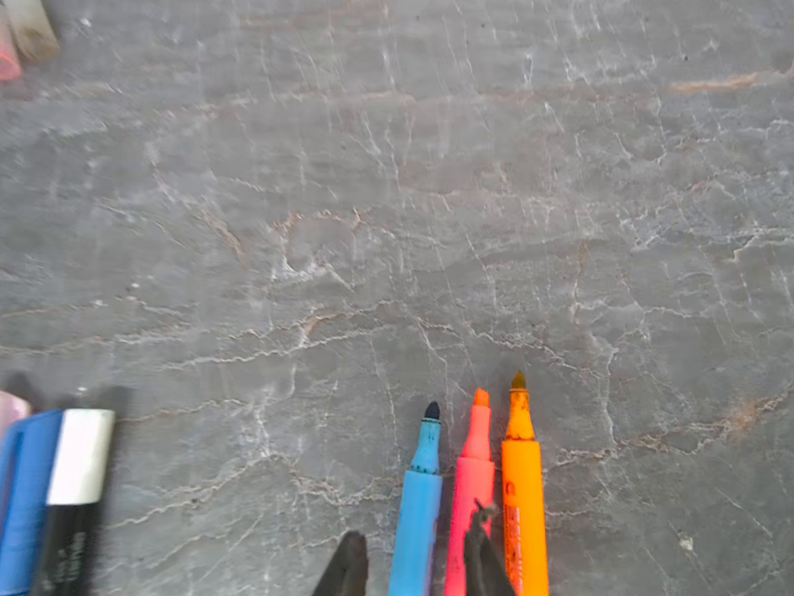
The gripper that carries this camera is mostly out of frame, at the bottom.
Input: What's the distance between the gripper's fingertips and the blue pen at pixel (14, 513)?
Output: 150 mm
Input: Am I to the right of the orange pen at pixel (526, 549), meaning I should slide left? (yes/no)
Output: no
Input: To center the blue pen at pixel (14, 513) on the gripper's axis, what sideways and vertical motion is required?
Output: 141 mm to the left, 34 mm down
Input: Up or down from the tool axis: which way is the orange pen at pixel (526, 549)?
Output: down
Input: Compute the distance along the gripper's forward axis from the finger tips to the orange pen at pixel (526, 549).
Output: 40 mm
